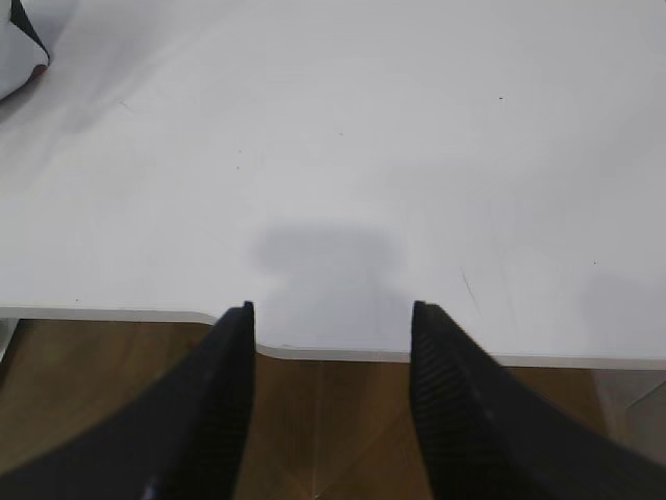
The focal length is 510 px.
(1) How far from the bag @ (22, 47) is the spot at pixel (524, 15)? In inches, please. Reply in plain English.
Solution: Around 19.9 inches.
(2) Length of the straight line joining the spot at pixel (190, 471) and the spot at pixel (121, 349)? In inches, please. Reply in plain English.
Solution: That's roughly 51.3 inches.
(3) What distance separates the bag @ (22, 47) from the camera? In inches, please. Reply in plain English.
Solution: Close to 18.7 inches.
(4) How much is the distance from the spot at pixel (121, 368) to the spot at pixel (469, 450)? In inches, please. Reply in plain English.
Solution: Straight line: 51.0 inches.
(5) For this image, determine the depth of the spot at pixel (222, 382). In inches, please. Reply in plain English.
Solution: It's 3.5 inches away.
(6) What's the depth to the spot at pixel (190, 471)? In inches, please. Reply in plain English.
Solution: About 2.8 inches.
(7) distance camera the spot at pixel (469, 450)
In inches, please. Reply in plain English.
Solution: Maybe 3.1 inches.
